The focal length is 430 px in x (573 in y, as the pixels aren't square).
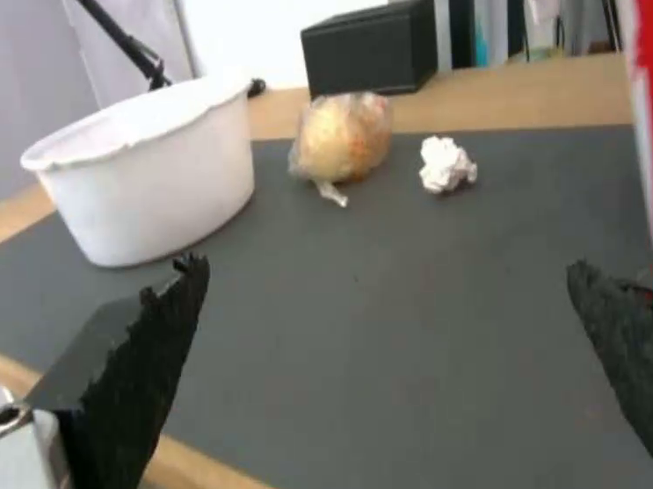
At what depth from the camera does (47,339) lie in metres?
0.354

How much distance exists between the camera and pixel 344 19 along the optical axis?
72.1cm

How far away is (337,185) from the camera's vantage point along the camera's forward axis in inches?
17.95

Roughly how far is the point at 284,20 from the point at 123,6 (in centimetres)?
47.6

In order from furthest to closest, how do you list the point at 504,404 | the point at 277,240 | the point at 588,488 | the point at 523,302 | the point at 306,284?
the point at 277,240
the point at 306,284
the point at 523,302
the point at 504,404
the point at 588,488

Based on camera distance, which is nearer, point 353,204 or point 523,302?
point 523,302

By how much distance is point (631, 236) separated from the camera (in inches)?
10.77

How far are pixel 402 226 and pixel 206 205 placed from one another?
0.201m

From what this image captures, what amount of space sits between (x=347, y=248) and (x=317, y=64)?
48.4cm

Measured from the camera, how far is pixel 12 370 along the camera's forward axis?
333 mm

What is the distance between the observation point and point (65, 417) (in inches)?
2.96

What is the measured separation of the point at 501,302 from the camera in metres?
0.259

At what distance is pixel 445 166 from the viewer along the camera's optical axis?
0.369 m

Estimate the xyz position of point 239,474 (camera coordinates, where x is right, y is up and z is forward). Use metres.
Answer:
(-0.044, -0.088, 0.216)

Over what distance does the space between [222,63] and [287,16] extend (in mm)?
233

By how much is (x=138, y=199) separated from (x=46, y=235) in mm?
247

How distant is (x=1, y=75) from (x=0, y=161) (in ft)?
0.523

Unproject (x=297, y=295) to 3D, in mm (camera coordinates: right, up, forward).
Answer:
(-20, -28, 313)

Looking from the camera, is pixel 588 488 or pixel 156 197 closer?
pixel 588 488

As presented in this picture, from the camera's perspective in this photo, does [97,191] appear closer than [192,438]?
No

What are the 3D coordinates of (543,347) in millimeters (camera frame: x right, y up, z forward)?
(119, -42, 225)

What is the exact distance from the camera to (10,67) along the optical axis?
1.107m

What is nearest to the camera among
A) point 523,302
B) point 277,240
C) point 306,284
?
point 523,302
